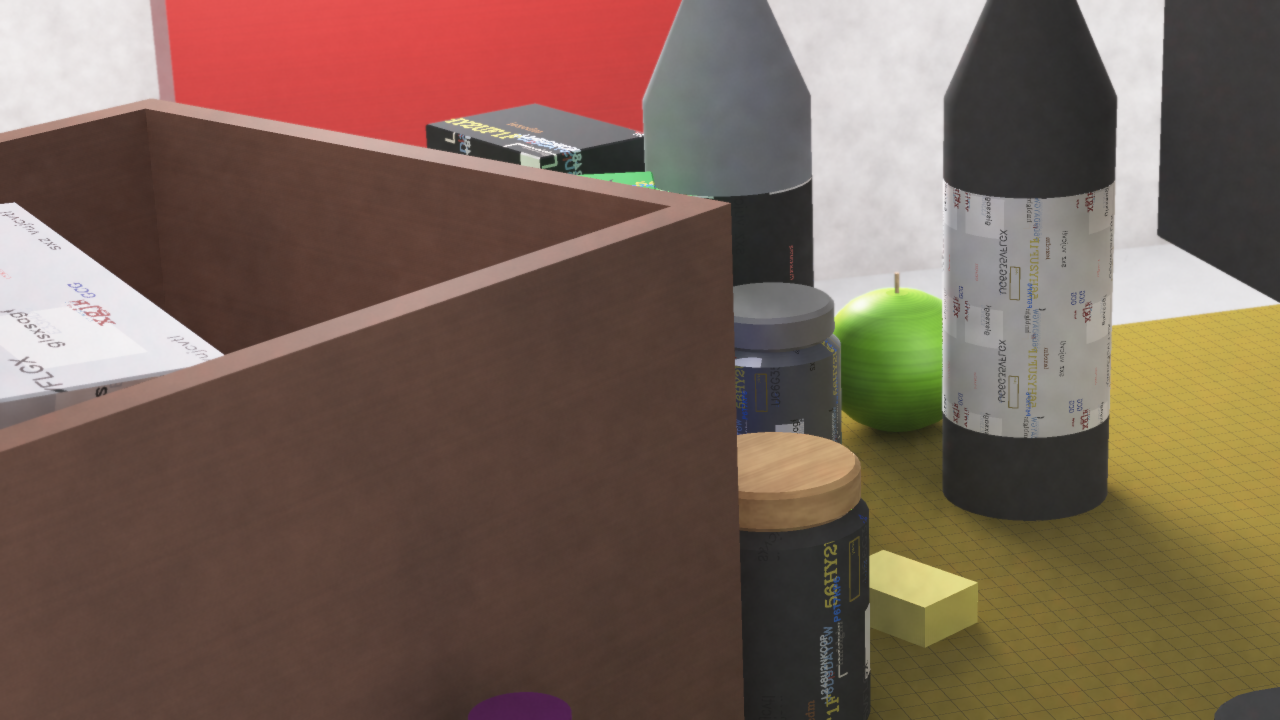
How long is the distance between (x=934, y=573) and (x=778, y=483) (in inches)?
6.32

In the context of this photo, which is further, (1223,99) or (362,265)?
(1223,99)

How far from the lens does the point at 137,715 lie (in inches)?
24.90

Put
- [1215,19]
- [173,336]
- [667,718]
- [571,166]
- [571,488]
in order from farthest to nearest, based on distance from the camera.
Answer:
[571,166], [1215,19], [667,718], [571,488], [173,336]

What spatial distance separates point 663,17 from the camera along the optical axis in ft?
7.85

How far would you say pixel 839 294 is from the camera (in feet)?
11.86

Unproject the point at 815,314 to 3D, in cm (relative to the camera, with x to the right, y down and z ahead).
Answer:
(7.3, -1.9, 100.8)

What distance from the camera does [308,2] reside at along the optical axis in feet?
7.51

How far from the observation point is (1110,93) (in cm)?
105.2

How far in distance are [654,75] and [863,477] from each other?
21.9 cm

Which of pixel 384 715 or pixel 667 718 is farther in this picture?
pixel 667 718

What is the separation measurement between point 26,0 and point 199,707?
2800 mm

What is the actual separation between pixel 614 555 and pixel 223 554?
162 millimetres

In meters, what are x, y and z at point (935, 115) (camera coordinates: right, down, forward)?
(0.446, -0.369, 3.649)

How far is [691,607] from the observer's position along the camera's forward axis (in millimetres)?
806

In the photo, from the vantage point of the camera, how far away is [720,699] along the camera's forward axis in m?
0.83

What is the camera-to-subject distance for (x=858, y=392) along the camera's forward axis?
3.870 ft
